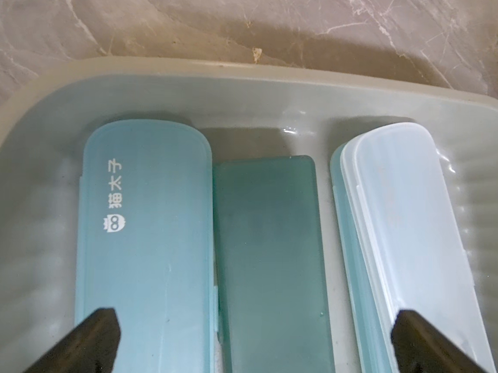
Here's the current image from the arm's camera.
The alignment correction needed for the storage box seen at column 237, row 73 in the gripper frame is one centimetre left and six centimetres up.
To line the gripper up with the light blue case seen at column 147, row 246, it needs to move six centimetres left.
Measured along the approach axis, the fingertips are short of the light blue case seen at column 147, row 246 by seven centimetres.
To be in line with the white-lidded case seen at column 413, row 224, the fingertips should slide twelve centimetres right.
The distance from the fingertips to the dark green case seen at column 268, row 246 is nine centimetres.
